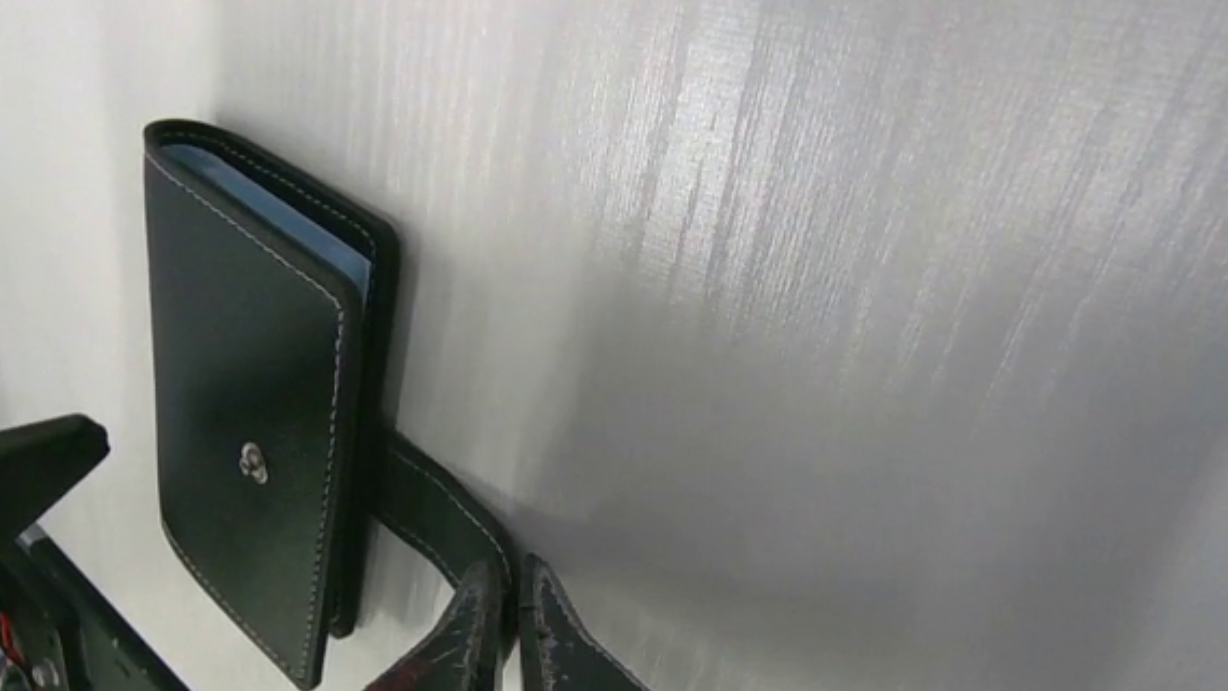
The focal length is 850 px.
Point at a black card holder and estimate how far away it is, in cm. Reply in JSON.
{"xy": [270, 273], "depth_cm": 15.3}
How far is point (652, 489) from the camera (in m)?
0.133
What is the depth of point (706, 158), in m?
0.111
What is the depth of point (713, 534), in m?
0.128
